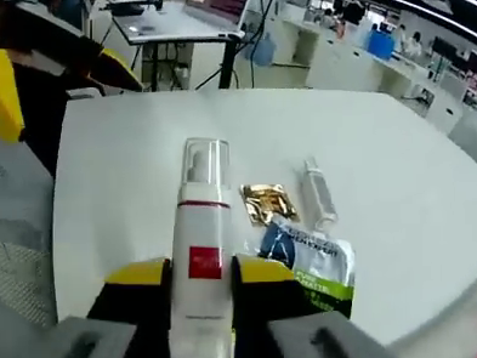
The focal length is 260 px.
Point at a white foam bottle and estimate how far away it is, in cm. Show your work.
Pixel: (203, 243)
Edges: (172, 253), (231, 253)
Size in the image = 231 - 172 = 59 px
Physical size: about 2.6 cm
Distance from the camera = focal length * physical size / size in the image = 260 * 2.6 / 59 = 11.5 cm
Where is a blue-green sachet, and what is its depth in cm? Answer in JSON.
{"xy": [306, 256], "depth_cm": 24.0}
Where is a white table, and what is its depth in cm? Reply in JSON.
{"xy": [121, 171], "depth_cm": 32.3}
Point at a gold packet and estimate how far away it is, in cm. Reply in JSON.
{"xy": [267, 203], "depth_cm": 30.7}
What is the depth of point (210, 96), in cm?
55.6
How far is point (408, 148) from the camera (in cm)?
49.5
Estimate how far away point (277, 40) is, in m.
3.38
